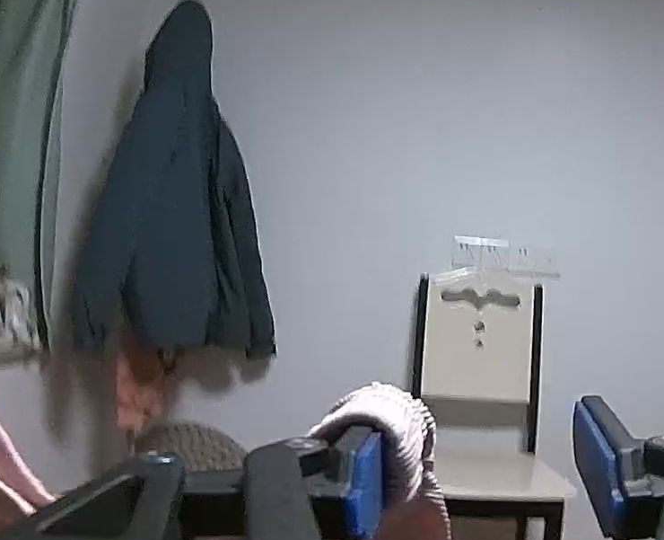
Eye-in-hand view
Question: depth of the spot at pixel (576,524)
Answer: The camera is 180.1 cm from the spot at pixel (576,524).

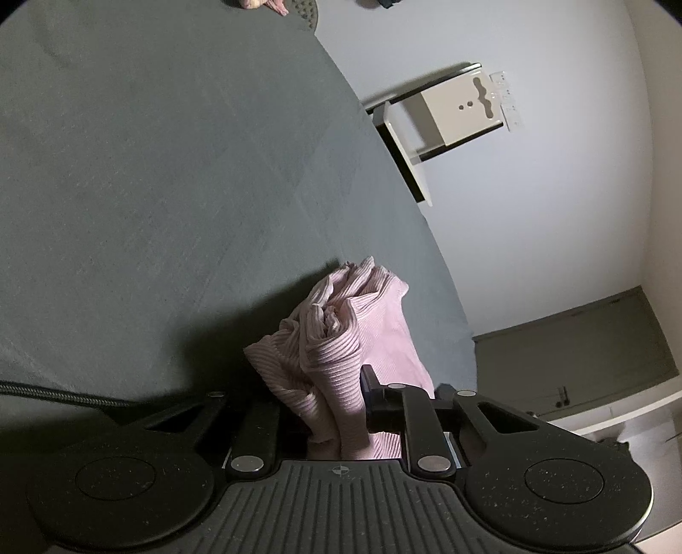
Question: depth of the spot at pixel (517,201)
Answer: The camera is 154.3 cm from the spot at pixel (517,201).

